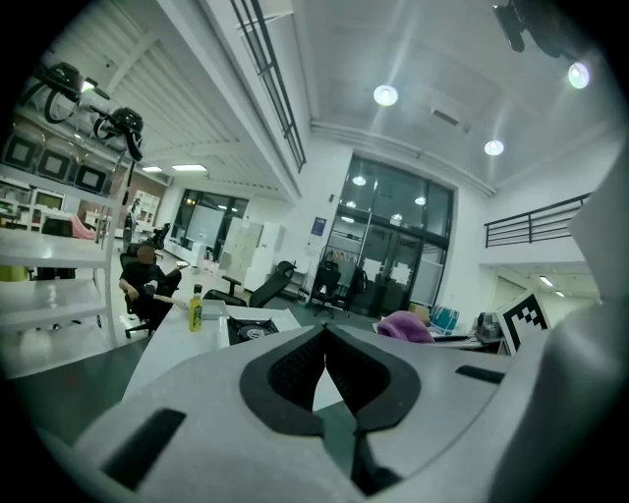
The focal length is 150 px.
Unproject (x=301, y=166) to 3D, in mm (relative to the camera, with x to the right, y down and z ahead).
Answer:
(-539, -2377, 3754)

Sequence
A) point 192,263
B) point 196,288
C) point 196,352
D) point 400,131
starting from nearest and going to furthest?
point 196,352
point 196,288
point 400,131
point 192,263

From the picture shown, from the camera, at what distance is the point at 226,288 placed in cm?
316.2

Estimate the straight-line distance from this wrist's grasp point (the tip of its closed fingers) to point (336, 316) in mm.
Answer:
3365

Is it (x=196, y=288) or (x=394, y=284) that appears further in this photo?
(x=394, y=284)

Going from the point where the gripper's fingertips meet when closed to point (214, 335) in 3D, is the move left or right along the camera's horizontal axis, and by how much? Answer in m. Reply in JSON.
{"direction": "left", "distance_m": 0.459}

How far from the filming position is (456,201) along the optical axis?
360.6 cm

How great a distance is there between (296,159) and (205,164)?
2304mm

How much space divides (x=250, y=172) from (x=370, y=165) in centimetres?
339.0

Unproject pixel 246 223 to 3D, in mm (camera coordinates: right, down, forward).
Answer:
(-1822, -711, 3383)

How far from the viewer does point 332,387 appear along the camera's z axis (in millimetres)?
423

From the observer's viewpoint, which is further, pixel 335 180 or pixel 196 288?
pixel 335 180

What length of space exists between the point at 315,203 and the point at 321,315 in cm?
271.5

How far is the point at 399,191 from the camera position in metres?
3.952

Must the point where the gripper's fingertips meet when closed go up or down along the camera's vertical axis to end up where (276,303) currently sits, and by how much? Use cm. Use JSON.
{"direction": "down", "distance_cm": 102.1}

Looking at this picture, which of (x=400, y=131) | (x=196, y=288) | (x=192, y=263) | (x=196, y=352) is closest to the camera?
(x=196, y=352)

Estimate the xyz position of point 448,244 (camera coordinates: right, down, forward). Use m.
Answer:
(3.861, -0.255, 3.695)

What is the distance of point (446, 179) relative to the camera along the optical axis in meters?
3.528

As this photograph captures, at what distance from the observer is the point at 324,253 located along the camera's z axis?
3.713 metres

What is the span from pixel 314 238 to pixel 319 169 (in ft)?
6.470

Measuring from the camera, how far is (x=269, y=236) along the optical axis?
3396 millimetres

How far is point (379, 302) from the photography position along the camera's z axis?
3.717 m

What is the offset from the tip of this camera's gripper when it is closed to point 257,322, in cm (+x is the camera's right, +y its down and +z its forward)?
(-29.0, 25.8, 48.5)

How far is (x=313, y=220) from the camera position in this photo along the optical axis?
12.189 ft

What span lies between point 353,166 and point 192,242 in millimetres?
5764

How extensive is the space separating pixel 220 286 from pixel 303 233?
2.426 metres
